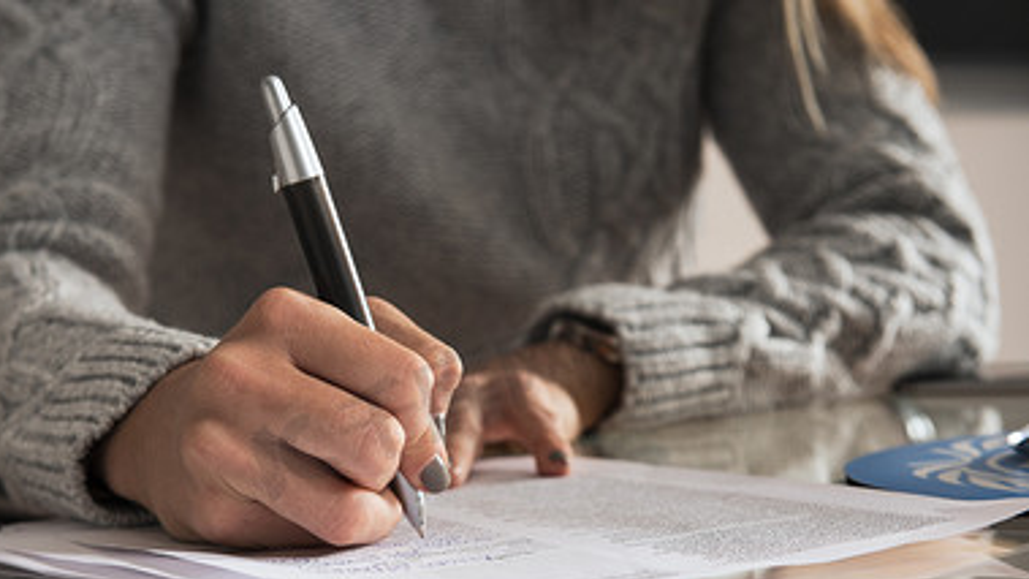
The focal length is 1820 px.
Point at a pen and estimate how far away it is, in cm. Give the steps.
Pixel: (324, 235)
Edge pixels: (270, 77), (422, 534)
Span in the image = sqrt((422 - 270)**2 + (534 - 77)**2) = 482 px
Physical span ~ 13.3 cm
Distance = focal length * physical span / span in the image = 1820 * 13.3 / 482 = 50.2 cm
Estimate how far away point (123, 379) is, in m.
0.544
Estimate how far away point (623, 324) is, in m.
0.712
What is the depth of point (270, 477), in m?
0.476
